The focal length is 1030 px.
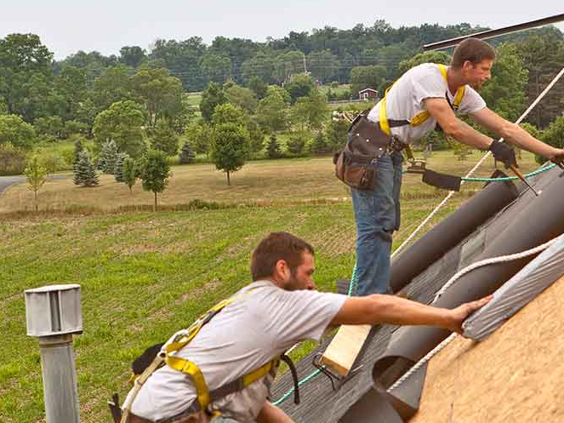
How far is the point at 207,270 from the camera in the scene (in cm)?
3102

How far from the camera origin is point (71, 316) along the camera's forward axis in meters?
5.25

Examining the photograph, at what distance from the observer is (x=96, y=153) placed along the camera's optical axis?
80284 millimetres

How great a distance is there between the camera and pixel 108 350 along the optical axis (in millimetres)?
20412

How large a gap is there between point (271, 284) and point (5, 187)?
65839 mm

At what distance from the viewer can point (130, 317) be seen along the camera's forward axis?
24010 millimetres

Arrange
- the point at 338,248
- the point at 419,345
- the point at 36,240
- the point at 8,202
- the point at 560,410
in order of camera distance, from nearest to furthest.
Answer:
the point at 560,410 < the point at 419,345 < the point at 338,248 < the point at 36,240 < the point at 8,202

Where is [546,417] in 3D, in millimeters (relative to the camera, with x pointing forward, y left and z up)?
(3138, -821, -639)

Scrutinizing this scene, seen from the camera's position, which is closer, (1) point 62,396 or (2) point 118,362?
(1) point 62,396

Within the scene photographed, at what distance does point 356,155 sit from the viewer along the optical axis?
6530 mm

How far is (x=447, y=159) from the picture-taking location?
193 ft

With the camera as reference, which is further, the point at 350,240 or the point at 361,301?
the point at 350,240

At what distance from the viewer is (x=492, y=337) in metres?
4.30

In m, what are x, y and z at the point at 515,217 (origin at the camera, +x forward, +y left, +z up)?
(6.70, -1.54, -0.04)

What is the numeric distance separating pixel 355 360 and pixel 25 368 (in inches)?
560

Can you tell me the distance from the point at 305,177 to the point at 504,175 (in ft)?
164

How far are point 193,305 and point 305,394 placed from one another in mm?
18639

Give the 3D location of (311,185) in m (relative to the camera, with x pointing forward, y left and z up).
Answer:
(55.11, -1.61, 1.36)

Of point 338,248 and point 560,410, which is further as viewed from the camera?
point 338,248

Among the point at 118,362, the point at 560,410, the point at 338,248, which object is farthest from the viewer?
the point at 338,248

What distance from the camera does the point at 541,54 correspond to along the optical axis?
194ft

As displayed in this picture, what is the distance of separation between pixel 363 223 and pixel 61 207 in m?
46.0

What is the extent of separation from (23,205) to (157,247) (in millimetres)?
21352
